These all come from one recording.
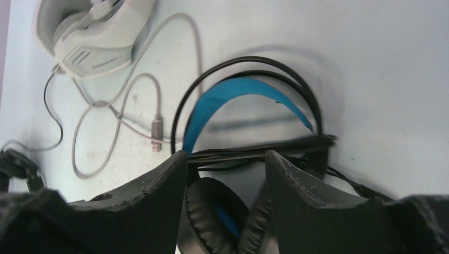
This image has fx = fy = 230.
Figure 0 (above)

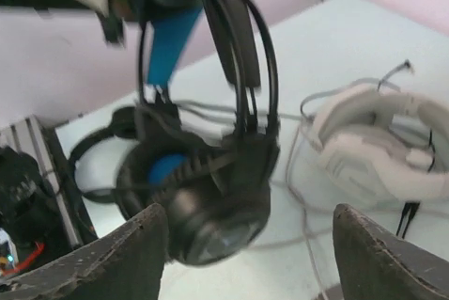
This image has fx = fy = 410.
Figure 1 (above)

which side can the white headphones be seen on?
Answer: right
